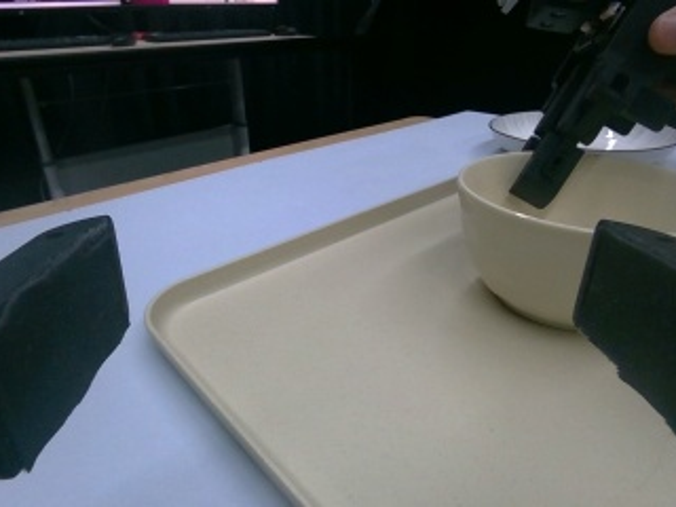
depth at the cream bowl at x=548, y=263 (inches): 7.9
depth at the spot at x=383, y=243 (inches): 12.6
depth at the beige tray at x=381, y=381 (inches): 7.9
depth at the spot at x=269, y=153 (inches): 23.5
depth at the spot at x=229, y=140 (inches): 75.6
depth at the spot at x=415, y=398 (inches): 7.6
